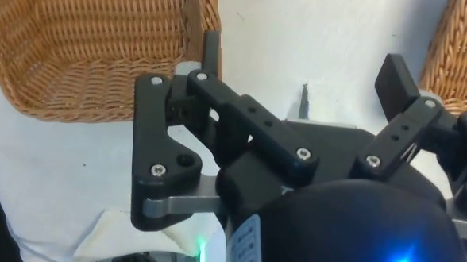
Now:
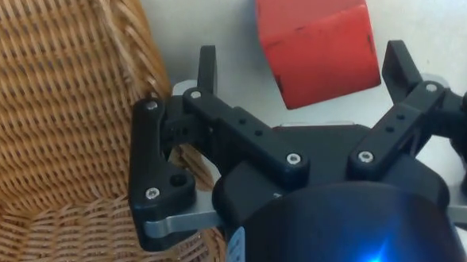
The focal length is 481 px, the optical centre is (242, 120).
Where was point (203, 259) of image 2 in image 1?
hidden
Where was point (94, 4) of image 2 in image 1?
out of view
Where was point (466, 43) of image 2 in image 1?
out of view
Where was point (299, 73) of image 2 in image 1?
out of view
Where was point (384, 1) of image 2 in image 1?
out of view
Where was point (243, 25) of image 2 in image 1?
out of view
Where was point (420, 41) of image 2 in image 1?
out of view
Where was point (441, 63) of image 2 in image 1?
out of view
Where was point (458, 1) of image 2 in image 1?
out of view
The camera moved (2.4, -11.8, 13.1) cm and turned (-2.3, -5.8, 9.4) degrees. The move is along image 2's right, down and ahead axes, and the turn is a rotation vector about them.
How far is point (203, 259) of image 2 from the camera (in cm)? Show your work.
Match in image 1: hidden, so can't triangulate
Estimated depth ≈ 30.7 cm
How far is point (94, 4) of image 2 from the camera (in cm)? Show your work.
Match in image 1: out of view, so can't triangulate
Estimated depth ≈ 24.3 cm
